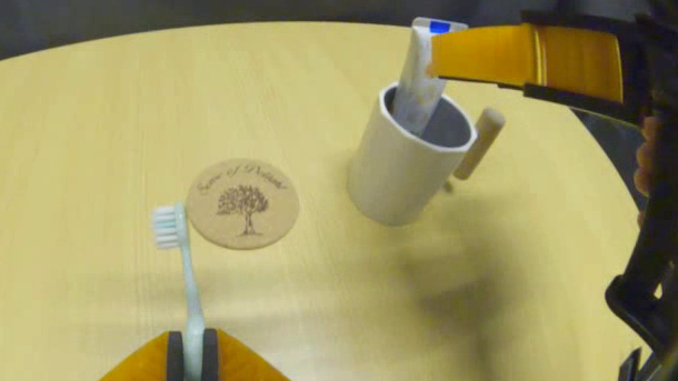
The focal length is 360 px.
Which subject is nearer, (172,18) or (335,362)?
(335,362)

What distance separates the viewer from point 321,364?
0.25 meters

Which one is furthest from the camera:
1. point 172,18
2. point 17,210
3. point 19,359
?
point 172,18

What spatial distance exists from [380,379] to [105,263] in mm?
257

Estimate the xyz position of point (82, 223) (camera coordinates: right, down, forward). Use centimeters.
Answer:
(-22.0, 3.5, 25.0)

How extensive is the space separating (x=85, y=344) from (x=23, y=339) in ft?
0.18

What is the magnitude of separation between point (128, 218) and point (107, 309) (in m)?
0.10

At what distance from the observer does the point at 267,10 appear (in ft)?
1.99

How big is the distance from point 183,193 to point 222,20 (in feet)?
1.55

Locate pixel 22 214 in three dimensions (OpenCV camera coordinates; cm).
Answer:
(-28.8, 2.8, 23.2)

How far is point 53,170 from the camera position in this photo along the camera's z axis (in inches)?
10.66

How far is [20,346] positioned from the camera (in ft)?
0.55

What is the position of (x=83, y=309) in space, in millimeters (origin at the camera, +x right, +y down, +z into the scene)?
(-187, 110, 208)

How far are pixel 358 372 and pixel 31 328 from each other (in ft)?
0.88

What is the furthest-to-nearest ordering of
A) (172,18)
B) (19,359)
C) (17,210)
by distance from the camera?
(172,18)
(17,210)
(19,359)

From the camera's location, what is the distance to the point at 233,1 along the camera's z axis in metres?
0.56

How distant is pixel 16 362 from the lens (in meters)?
0.16

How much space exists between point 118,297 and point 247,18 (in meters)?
0.61

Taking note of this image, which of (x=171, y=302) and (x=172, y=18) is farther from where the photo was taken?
(x=172, y=18)

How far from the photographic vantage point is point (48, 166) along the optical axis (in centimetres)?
27.2

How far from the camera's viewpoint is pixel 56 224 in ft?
0.78

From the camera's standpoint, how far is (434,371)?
0.28 meters
